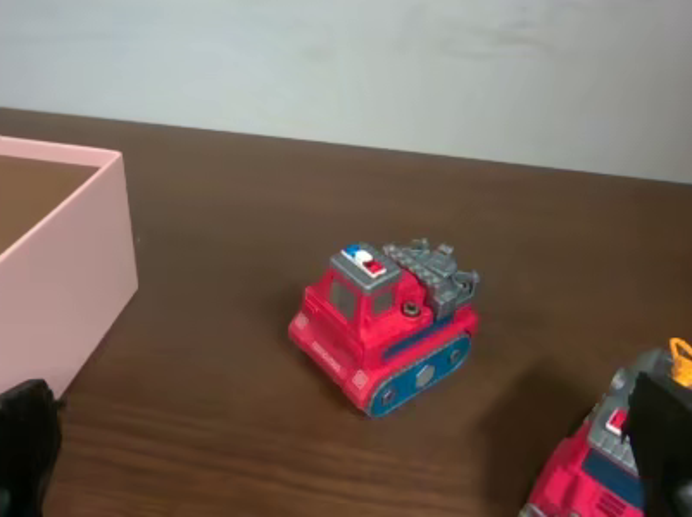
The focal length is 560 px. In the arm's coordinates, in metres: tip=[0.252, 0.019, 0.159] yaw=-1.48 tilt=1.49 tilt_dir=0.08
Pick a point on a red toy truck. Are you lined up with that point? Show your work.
Red toy truck: at (385, 321)
Spot straight below the gripper: below the image
Error right in the image ≈ 0.038 m
Error up in the image ≈ 0.158 m
Image right, in the arm's axes = (cos(yaw), sin(yaw)) = (cos(-1.48), sin(-1.48)) = (0.091, -0.996)
Image up, in the arm's axes = (-sin(yaw), cos(yaw)) = (0.996, 0.091)
Move = error right × image right + error up × image up = 0.038 × (0.091, -0.996) + 0.158 × (0.996, 0.091) = (0.161, -0.023) m
New position = tip + move = (0.252, 0.019) + (0.161, -0.023) = (0.413, -0.004) m
Distance to move = √(0.161² + (-0.023)²) = 0.163 m
Lined up (within 0.02 m)? 0.163 ≥ 0.02, so no
